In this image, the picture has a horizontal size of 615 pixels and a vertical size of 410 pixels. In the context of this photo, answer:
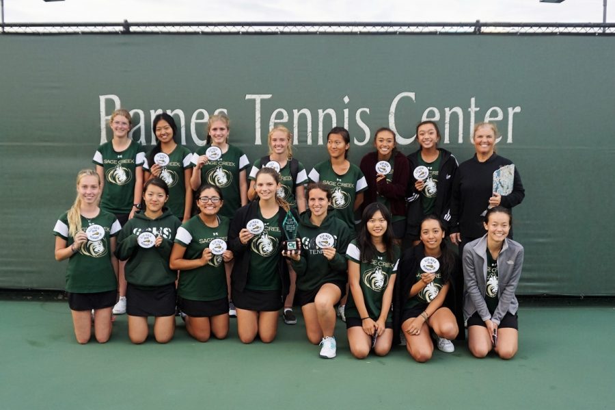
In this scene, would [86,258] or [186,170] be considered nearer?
[86,258]

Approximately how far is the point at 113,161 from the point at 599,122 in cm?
449

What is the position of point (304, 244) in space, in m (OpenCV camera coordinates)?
(-0.02, 0.29, 3.89)

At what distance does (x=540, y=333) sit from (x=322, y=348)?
5.90 ft

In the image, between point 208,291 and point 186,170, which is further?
point 186,170

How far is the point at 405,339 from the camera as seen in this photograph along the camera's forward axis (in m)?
3.75

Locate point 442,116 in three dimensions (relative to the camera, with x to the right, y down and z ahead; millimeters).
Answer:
(1273, -831, 4910)

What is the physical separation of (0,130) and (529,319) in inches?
204

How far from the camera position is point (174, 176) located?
15.2 feet

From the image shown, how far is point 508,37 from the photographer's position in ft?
16.0

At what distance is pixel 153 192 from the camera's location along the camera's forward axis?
3887 mm

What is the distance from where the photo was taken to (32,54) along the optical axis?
16.3ft

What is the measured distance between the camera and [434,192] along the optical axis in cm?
445

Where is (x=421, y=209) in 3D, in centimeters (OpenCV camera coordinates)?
(98, 4, 450)

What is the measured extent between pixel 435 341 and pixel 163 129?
2872 mm

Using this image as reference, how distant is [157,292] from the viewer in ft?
12.8

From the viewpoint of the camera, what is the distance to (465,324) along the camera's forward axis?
4.11m

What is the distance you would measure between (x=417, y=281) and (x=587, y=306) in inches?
86.6

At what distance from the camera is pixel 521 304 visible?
195 inches

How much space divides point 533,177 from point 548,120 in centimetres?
55

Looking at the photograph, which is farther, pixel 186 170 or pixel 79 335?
pixel 186 170
